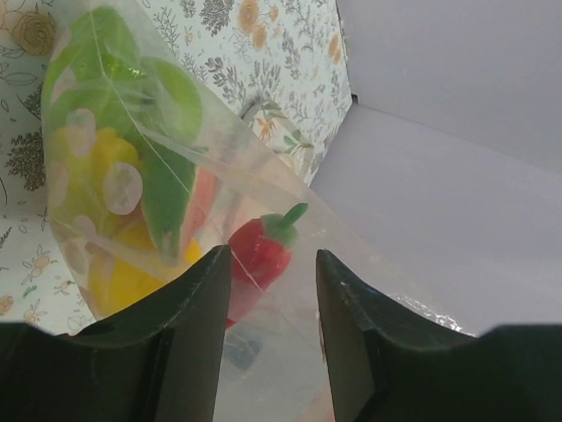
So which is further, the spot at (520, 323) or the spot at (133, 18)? The spot at (520, 323)
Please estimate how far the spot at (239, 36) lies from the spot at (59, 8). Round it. 22cm
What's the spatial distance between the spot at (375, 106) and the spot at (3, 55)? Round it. 83cm
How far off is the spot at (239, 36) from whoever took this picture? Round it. 44cm
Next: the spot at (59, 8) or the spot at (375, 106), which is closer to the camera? The spot at (59, 8)
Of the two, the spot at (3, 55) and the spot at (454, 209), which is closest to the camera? The spot at (3, 55)
